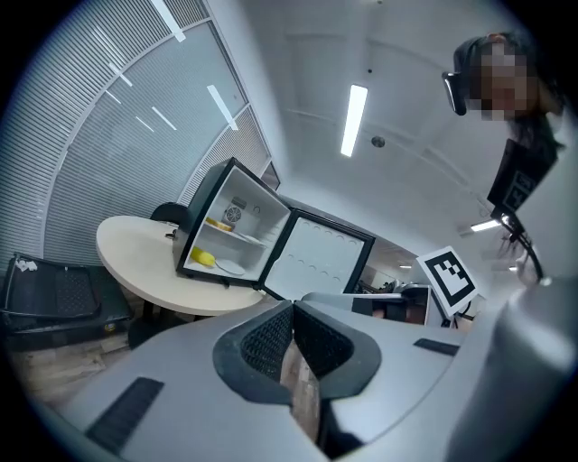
Q1. what's the real distance the white plate near (230, 268) to the corn near (205, 259)
Give it in m.
A1. 0.134 meters

Q2. Of the two, the white plate near (230, 268) and the corn near (205, 259), which one is farther back?
A2. the white plate

Q3. ok so the point at (316, 312) and the point at (270, 198), which one is further away from the camera in this shot
A3. the point at (270, 198)

